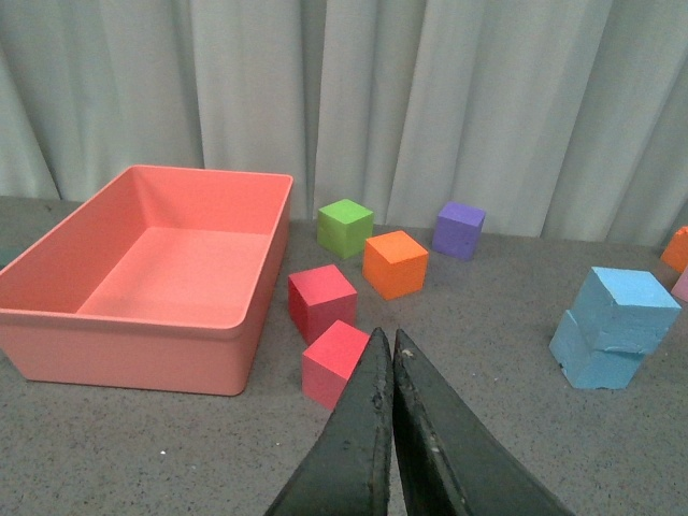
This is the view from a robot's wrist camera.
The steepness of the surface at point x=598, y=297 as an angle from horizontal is 89 deg.
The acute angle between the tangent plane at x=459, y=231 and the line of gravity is 3 deg.
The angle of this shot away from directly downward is 57 deg.
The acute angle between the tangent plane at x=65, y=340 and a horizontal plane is 84 deg.
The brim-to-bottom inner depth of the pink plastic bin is 4.0 inches.
